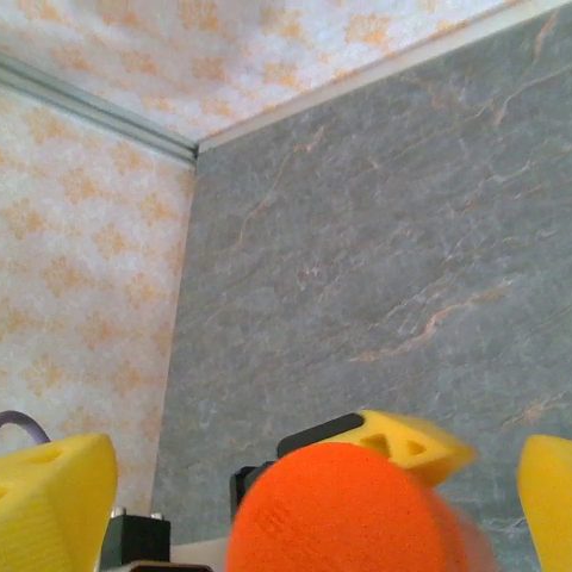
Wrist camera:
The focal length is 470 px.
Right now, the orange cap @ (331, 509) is 1.8 centimeters from the gripper tips.
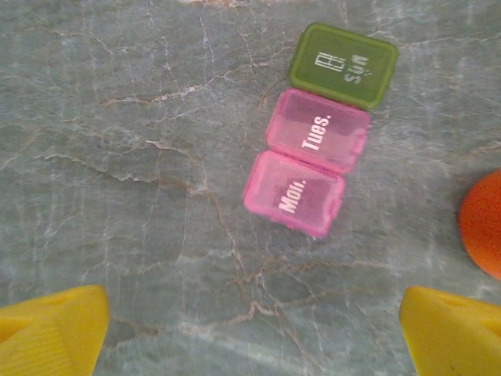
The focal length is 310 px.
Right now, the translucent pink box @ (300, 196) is 5.1 centimeters from the gripper tips.
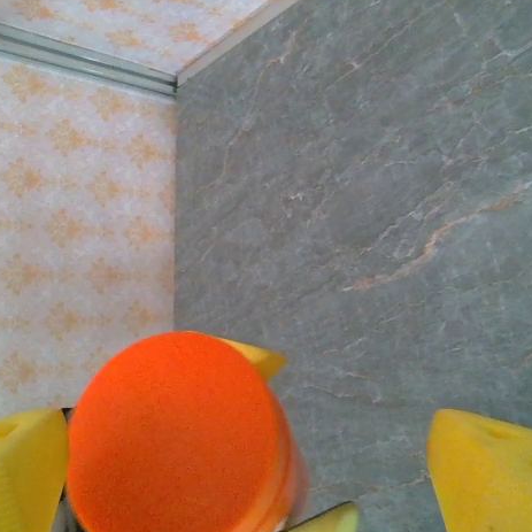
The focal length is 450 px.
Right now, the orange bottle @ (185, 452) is 1.4 centimeters from the gripper tips.
